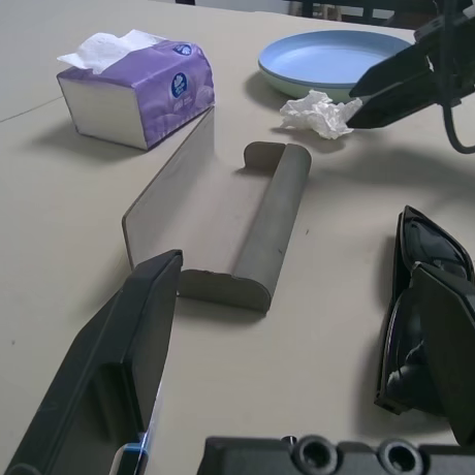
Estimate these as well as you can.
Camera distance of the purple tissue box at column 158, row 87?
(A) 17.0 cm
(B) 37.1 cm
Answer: B
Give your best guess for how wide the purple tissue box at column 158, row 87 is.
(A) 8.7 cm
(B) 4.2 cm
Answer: A
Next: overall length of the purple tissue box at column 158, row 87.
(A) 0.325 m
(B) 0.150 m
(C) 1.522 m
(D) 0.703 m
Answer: B
